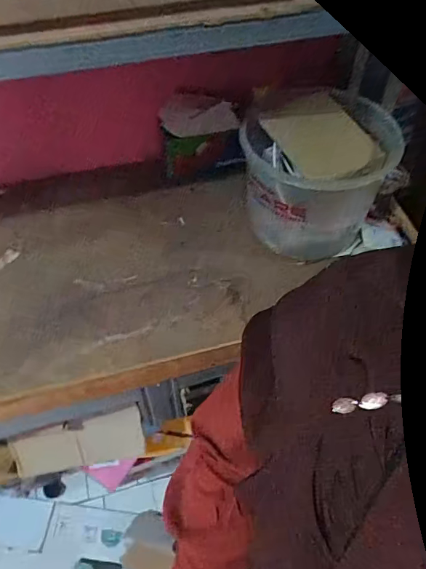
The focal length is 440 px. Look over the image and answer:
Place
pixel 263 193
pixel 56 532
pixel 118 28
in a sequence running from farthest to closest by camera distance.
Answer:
pixel 56 532 > pixel 263 193 > pixel 118 28

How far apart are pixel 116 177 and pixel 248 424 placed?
0.757 m

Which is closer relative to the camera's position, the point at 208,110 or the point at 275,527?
the point at 275,527

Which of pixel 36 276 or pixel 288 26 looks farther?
pixel 36 276

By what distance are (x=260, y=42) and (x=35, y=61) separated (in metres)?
0.269

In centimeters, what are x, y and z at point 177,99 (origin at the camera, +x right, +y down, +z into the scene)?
(-7.5, -38.5, 91.9)

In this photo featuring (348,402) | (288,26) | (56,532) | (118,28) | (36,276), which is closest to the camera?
(348,402)

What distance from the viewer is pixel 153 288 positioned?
2.699 feet

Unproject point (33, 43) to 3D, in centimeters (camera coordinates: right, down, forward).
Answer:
(-19.2, -25.7, 46.9)

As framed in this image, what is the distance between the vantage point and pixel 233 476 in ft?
1.391

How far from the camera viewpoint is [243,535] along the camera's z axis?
16.08 inches

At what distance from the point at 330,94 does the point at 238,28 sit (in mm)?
413

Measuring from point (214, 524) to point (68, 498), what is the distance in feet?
3.412

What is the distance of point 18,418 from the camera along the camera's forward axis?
0.681m

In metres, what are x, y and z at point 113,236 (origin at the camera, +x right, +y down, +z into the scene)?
(-0.198, -0.097, 0.882)

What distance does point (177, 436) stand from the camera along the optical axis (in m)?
1.080

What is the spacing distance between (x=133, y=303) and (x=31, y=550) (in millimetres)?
893

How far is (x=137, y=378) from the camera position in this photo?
692 mm

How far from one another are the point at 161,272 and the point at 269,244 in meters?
0.210

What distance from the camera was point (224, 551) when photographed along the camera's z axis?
407 millimetres

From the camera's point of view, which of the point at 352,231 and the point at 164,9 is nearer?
the point at 164,9

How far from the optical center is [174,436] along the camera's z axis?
42.51 inches

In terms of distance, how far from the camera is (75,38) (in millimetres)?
479
